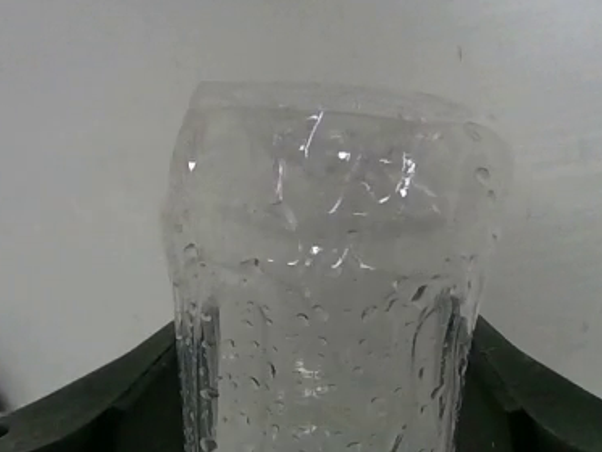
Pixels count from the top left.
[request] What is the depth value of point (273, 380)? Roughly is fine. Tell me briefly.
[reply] The distance between the lens and point (273, 380) is 129 mm.
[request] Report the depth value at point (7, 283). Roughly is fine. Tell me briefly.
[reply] The depth of point (7, 283) is 274 mm.
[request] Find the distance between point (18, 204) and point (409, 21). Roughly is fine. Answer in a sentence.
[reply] Measured in 3D, the distance from point (18, 204) to point (409, 21) is 171 mm.
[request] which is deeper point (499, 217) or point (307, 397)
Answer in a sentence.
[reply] Of point (499, 217) and point (307, 397), the one farther from the camera is point (499, 217).
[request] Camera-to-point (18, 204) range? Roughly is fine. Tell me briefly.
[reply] From the lens, point (18, 204) is about 265 mm away.
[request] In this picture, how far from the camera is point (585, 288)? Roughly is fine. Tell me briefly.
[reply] The camera depth at point (585, 288) is 190 mm.
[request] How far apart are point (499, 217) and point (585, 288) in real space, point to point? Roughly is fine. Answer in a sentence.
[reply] A straight line from point (499, 217) to point (585, 288) would be 34 mm long.
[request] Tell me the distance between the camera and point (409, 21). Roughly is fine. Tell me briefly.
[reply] The image puts point (409, 21) at a depth of 196 mm.
